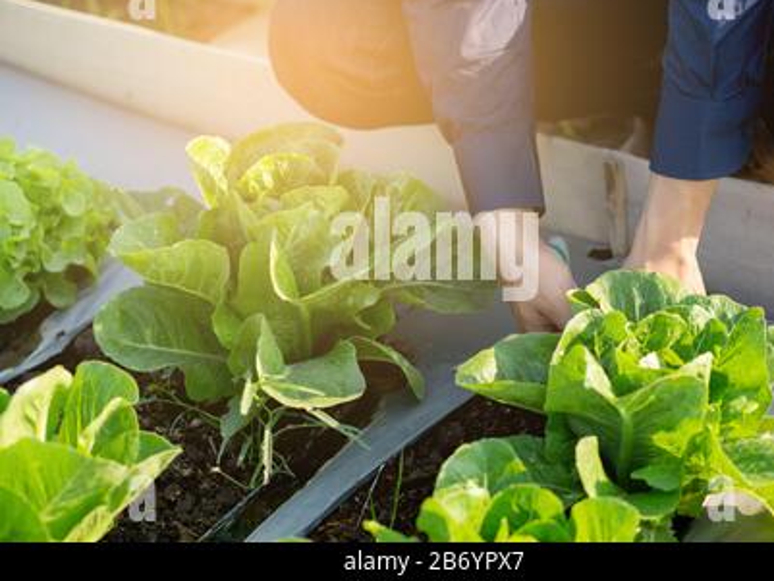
Length of the straight line joining the romaine lettuce head at [269, 278] and the spot at [664, 414] (centimetres)? A rough figure will do. Number only.
Answer: 34
Could you work out the distance between the spot at [145, 238] and the spot at [769, 479] (centimetres)? A rough figure will do. Number only.
Answer: 52
How far away from the viewer does the romaine lettuce head at [269, 278] sit (centimetres)? A rough figure will do. Number only.
Answer: 130
